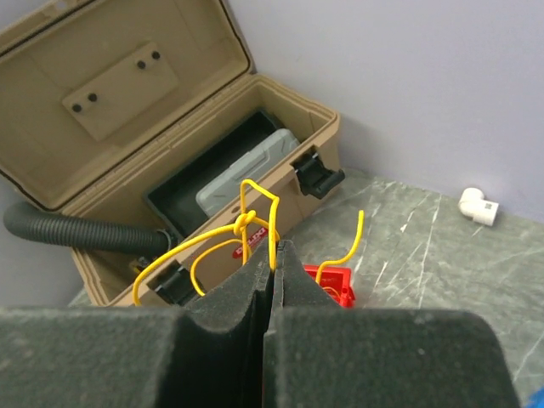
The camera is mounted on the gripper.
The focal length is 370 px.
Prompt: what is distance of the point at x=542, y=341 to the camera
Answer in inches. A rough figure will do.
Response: About 18 in.

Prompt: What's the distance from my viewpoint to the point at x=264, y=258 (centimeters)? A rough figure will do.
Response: Approximately 12 cm.

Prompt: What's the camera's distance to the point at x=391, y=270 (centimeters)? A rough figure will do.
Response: I'd estimate 58 cm.

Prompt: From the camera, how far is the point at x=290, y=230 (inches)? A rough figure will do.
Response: That's 27 in.

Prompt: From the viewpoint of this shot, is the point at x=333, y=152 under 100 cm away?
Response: yes

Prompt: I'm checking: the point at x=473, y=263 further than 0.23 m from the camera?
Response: yes

